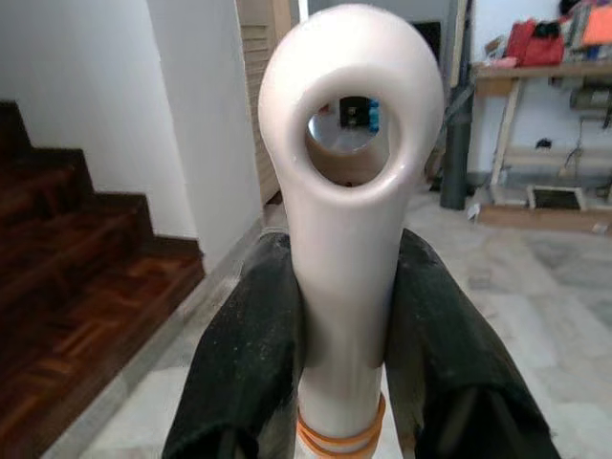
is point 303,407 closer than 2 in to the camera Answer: No
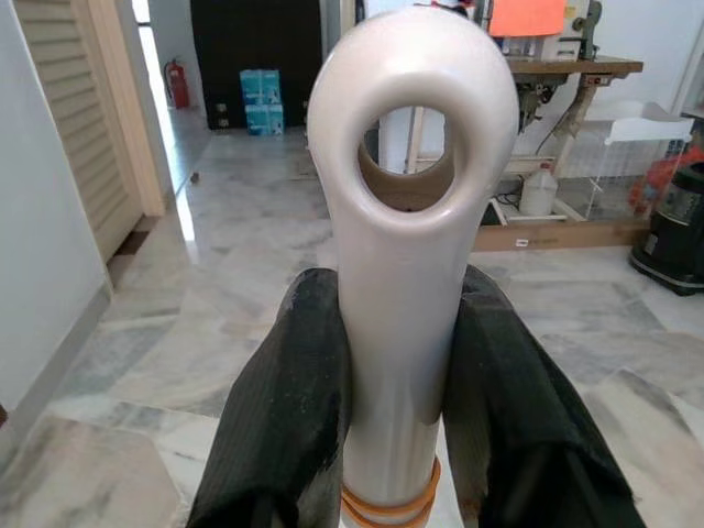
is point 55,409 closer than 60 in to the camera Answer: Yes
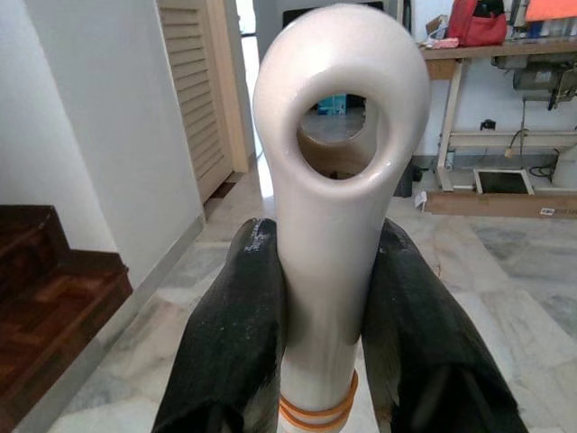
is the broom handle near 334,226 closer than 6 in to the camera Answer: Yes
